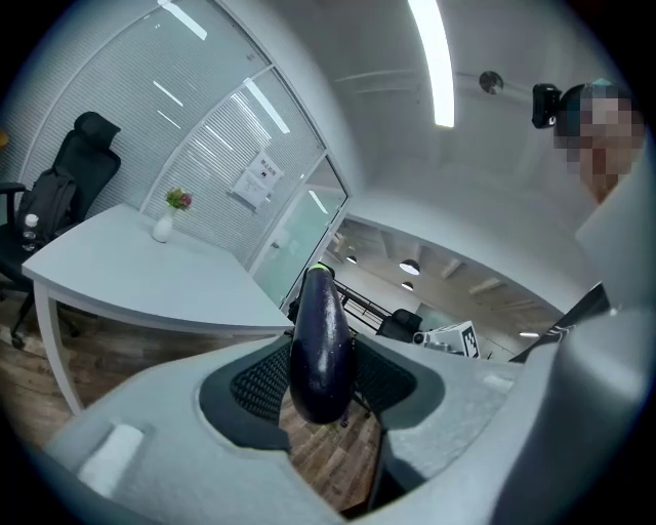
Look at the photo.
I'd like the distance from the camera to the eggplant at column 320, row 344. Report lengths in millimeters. 91 mm from the camera.
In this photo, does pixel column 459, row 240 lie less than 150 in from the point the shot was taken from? yes
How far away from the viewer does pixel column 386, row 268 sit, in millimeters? Estimated at 5890 mm.
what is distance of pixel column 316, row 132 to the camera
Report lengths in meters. I'd say 1.489 m.
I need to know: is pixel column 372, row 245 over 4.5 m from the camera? yes
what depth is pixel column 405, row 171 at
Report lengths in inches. 94.1 in from the camera.
